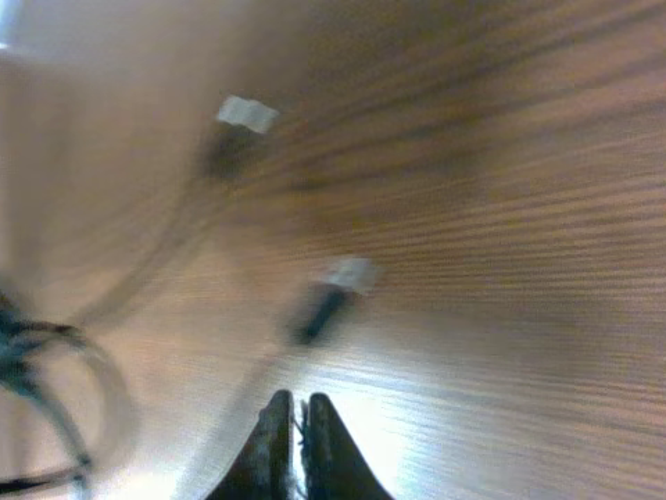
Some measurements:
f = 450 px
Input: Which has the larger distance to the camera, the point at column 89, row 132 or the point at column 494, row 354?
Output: point at column 89, row 132
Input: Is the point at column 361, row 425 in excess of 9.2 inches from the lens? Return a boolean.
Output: False
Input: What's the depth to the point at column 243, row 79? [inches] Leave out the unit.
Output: 8.6
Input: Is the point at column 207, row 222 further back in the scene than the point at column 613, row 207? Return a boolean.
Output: True
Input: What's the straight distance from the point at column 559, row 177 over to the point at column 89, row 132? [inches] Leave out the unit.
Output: 16.3
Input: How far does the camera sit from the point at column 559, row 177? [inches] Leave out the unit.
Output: 4.6
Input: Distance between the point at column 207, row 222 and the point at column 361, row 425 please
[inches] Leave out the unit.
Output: 5.4
